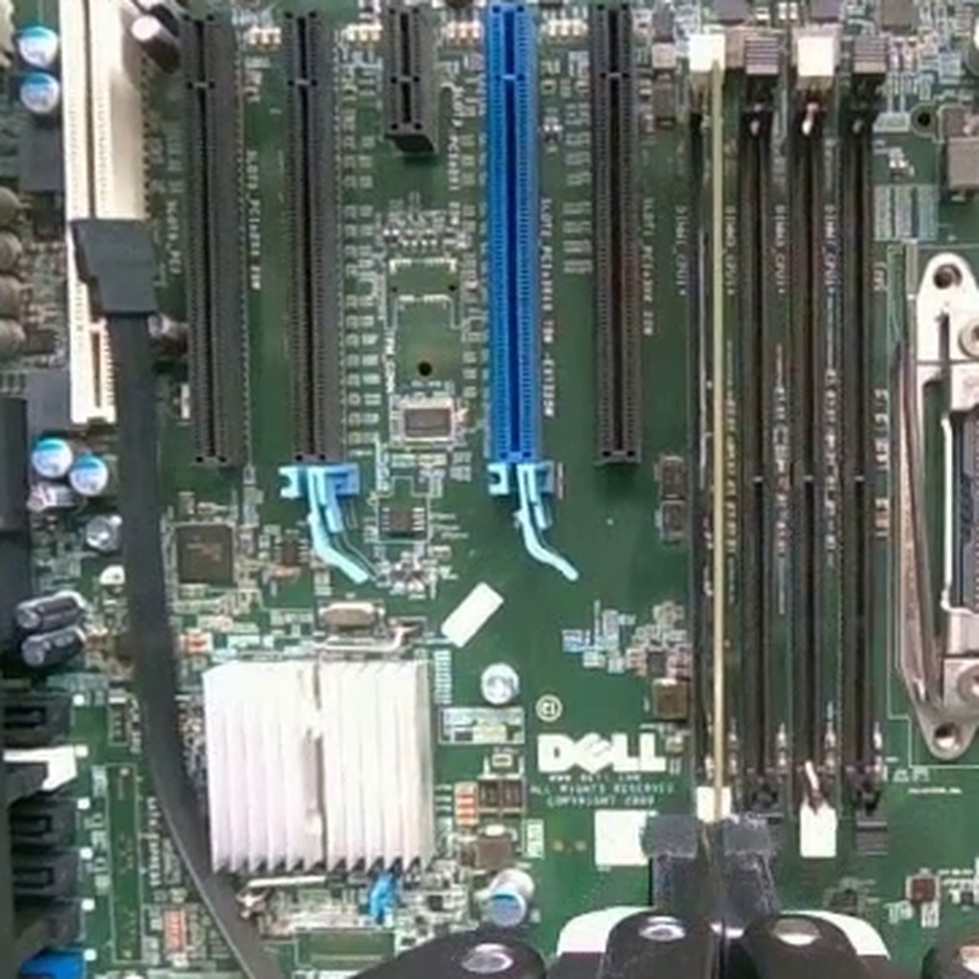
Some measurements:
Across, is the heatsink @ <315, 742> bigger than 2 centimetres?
yes

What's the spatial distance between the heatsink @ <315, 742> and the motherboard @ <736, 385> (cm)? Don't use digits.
eleven centimetres

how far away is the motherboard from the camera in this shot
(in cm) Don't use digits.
twenty-two centimetres

